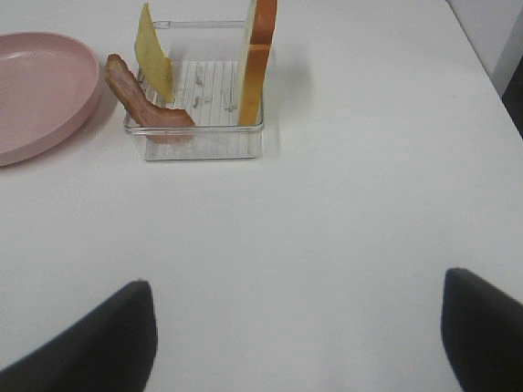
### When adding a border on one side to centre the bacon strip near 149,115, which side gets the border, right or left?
Left.

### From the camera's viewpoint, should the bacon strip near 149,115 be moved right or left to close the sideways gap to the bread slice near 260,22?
Right.

